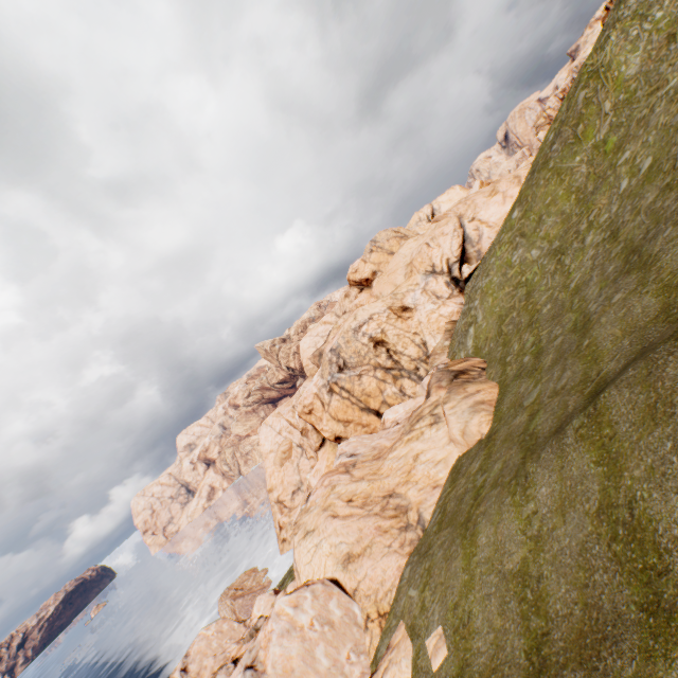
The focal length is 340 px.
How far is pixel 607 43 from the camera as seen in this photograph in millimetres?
26344

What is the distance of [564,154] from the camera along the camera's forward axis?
1117 inches

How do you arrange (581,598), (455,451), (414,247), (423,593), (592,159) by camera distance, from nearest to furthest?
(581,598), (423,593), (455,451), (592,159), (414,247)

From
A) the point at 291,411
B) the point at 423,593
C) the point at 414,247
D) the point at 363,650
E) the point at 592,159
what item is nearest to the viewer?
the point at 423,593

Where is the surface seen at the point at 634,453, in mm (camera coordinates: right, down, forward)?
(6211, 2420, 7137)

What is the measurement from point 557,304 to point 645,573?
18078 mm

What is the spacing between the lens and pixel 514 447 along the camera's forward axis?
547 inches

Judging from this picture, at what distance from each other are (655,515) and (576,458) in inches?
114

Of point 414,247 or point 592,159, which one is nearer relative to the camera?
point 592,159

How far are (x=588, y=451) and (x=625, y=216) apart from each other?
16.1 m

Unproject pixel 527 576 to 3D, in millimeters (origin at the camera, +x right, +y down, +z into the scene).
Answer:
(5070, 6413, 9141)

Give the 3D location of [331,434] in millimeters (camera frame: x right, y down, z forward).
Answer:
(-1123, 13548, 47906)

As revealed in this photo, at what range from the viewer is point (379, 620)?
619 inches

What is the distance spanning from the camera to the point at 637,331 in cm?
1105

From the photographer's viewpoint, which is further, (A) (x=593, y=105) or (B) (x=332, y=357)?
(B) (x=332, y=357)

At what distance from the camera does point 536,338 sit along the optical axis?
2125 centimetres

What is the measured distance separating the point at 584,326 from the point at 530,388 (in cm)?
376

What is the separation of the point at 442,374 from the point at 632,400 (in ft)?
66.5

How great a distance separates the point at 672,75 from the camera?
20031 mm

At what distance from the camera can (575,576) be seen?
7520 millimetres

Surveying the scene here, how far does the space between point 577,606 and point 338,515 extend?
15.9 meters

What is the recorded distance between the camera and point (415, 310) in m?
46.4

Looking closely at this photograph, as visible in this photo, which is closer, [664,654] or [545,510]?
[664,654]
